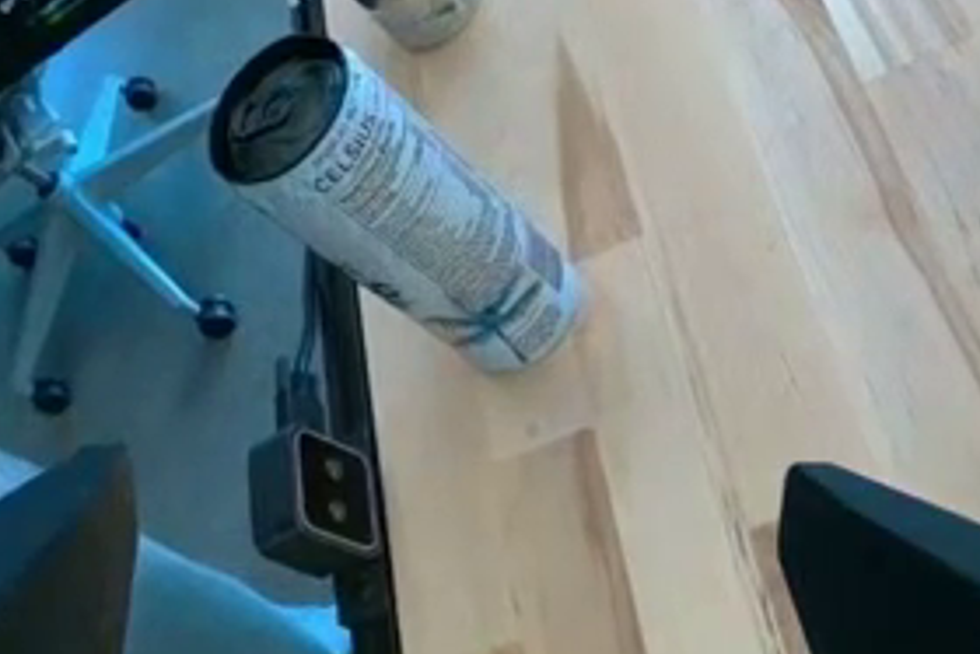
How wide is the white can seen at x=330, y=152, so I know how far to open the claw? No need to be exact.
To fit around the white can seen at x=330, y=152, the fingers should spread 5 cm.
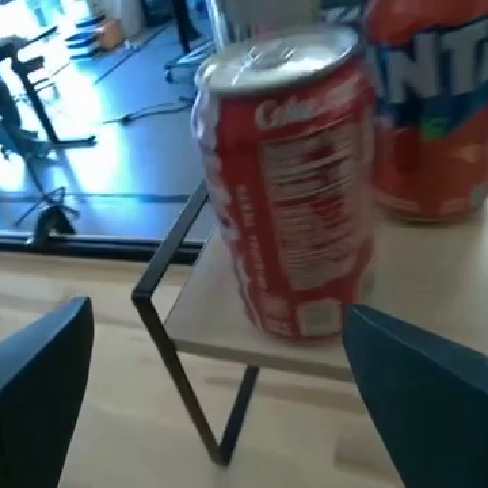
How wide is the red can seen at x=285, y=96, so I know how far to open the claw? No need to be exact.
To fit around the red can seen at x=285, y=96, the fingers should spread 6 cm.
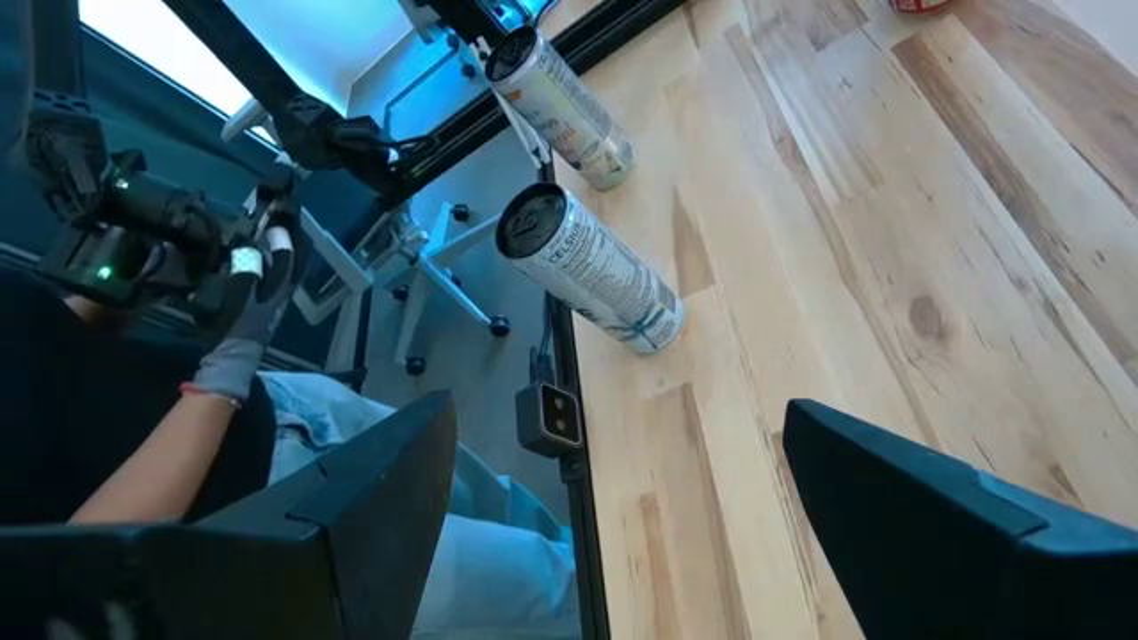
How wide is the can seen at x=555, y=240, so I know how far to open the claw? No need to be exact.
To fit around the can seen at x=555, y=240, the fingers should spread 5 cm.
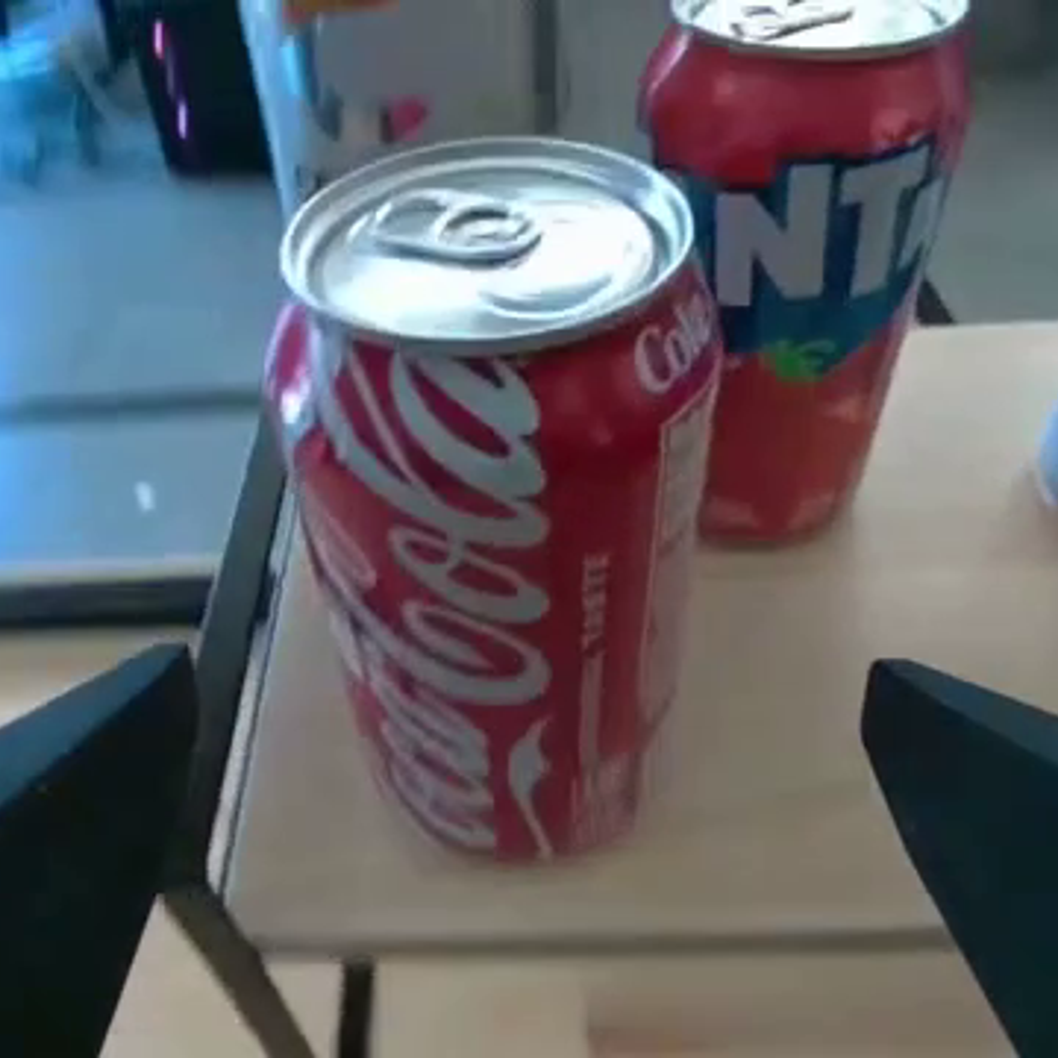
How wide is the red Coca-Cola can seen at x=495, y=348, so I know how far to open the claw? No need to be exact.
To fit around the red Coca-Cola can seen at x=495, y=348, the fingers should spread 6 cm.
